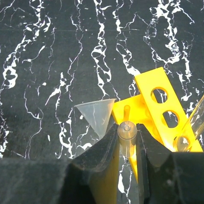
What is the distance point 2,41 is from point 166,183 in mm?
413

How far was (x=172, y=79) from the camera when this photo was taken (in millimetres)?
318

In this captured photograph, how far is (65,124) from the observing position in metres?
0.311

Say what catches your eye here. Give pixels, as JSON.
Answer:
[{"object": "clear test tube", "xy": [127, 127]}]

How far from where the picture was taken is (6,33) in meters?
0.383

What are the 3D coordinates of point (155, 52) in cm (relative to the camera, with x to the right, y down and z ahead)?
(10.2, -9.4, 34.0)

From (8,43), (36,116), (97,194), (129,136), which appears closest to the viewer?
(97,194)

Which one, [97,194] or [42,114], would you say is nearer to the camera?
[97,194]

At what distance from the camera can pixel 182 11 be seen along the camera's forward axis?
0.367 meters

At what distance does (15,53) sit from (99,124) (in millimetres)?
213

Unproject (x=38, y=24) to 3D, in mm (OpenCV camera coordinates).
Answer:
(-122, -152, 385)

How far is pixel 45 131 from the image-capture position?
310mm

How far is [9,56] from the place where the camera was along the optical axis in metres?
0.365

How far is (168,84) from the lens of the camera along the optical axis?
22.0cm

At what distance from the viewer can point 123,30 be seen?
0.363 metres

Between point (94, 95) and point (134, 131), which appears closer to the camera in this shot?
point (134, 131)

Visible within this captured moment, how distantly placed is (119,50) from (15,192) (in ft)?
1.113

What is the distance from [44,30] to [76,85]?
135 millimetres
